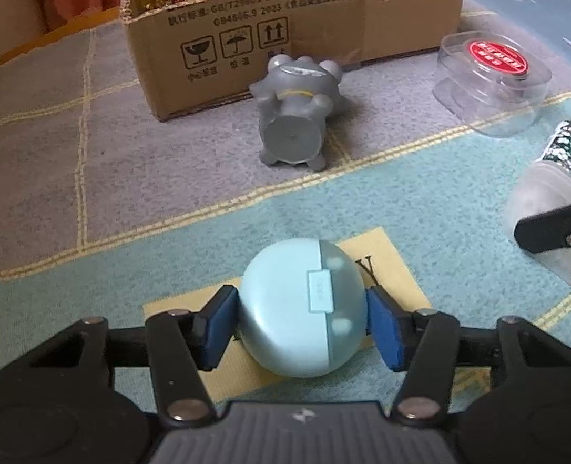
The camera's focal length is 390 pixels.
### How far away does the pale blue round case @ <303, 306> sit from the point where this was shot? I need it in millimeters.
137

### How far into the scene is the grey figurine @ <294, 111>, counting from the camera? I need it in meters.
0.187

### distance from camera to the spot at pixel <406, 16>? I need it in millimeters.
245

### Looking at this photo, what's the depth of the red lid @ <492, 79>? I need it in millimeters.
202

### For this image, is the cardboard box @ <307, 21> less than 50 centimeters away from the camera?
yes

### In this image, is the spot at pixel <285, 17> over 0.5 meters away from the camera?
no

